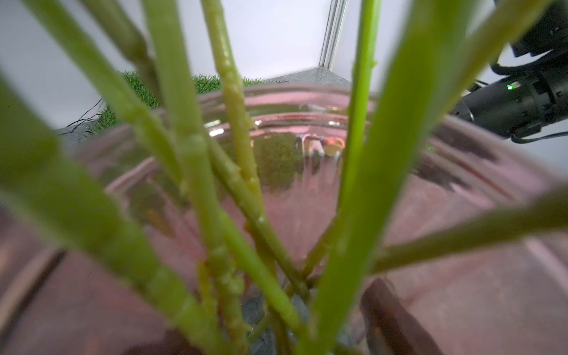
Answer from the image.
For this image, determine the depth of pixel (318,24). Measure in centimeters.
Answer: Approximately 63.8 centimeters
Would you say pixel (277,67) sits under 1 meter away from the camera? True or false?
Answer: True
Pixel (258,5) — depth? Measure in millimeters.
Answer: Approximately 500 millimeters
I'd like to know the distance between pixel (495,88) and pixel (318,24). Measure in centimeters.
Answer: Approximately 58.1 centimeters
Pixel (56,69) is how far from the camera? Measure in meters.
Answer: Approximately 0.334 meters
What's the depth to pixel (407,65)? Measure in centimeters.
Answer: Approximately 3.2 centimeters
